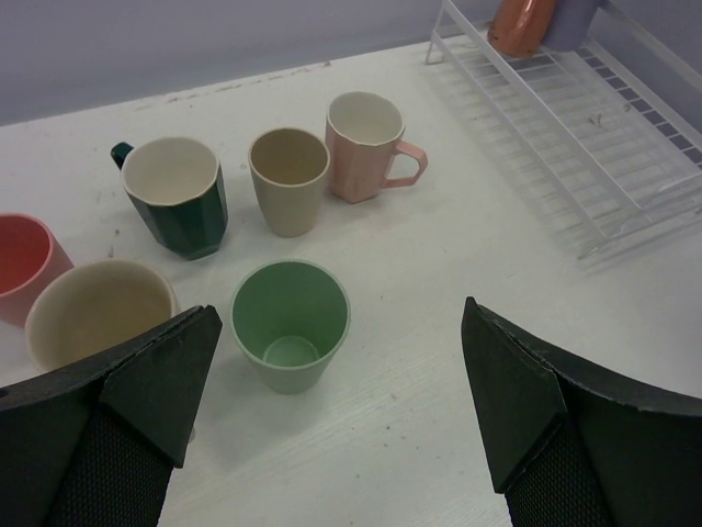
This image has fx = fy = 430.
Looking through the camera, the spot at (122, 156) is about three hundred ninety-nine millimetres away.
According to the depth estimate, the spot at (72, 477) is seventy-eight millimetres from the camera.
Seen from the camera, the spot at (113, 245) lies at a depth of four hundred fifty-three millimetres.
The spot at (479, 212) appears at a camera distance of five hundred forty-two millimetres.
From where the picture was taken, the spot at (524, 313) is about four hundred seventy-seven millimetres away.
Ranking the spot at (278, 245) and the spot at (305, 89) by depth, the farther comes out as the spot at (305, 89).
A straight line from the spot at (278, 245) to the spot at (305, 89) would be two hundred sixty-eight millimetres long.
